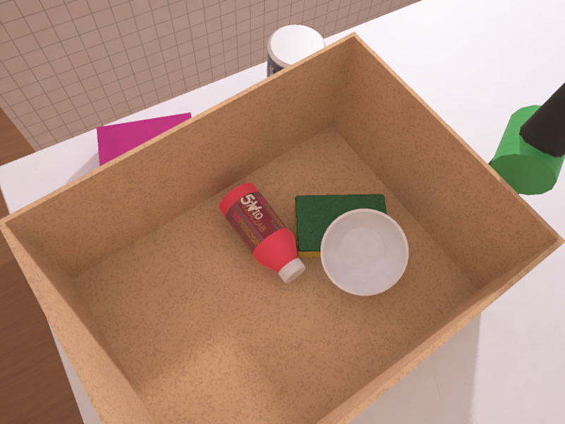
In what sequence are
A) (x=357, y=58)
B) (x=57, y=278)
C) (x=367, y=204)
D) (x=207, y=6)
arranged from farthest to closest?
(x=207, y=6), (x=367, y=204), (x=357, y=58), (x=57, y=278)

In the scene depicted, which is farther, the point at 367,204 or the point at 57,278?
the point at 367,204

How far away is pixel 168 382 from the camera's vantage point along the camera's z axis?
0.511m

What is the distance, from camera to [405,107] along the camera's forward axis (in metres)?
0.503

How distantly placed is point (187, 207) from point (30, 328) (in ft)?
2.876

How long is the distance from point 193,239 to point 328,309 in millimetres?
186

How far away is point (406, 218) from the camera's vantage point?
1.997 ft

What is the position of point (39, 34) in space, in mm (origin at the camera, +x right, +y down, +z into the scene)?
(-421, -307, 812)

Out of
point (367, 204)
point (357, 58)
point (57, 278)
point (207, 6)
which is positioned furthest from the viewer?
point (207, 6)

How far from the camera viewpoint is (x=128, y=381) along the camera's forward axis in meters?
0.496

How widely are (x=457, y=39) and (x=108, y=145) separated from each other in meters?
0.557

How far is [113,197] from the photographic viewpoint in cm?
47.2

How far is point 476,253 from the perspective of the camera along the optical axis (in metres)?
0.536

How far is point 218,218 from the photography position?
595mm

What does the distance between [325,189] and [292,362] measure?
224 mm

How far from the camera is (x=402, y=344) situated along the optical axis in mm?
541

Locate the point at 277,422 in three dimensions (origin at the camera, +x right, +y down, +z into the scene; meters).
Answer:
(-0.006, 0.224, 0.500)

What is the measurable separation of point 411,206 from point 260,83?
0.255 m

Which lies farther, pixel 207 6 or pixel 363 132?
pixel 207 6

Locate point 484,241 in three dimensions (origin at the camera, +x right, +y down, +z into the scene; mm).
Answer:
(220, 32, 512)

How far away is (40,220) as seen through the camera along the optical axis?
1.410 feet

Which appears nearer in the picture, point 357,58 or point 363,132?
point 357,58

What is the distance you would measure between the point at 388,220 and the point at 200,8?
655 millimetres
